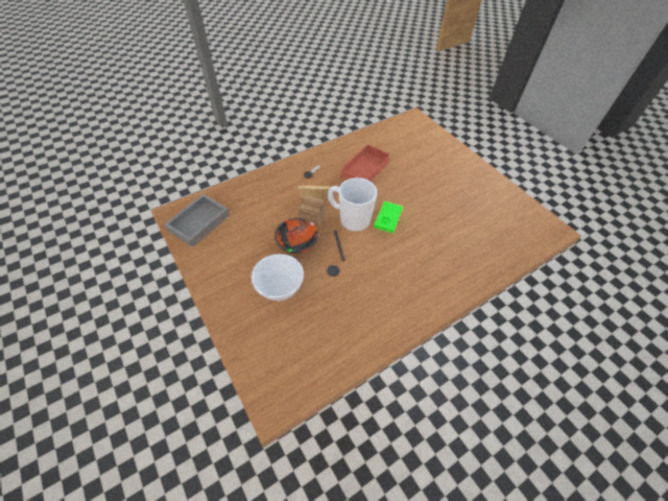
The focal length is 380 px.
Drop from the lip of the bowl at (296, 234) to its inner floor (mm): 25 mm
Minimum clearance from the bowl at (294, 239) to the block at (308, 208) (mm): 9 mm
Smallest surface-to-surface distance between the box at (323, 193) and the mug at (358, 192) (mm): 30 mm
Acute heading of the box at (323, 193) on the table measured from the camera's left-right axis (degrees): 0 degrees
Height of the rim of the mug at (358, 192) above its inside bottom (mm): 82 mm
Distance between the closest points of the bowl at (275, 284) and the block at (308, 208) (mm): 118 mm
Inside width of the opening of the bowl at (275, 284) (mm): 86 mm
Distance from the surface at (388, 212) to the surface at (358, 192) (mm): 79 mm
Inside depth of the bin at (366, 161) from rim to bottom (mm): 23 mm
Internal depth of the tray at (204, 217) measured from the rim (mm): 17 mm
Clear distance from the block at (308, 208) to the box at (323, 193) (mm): 31 mm
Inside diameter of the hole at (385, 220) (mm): 21 mm
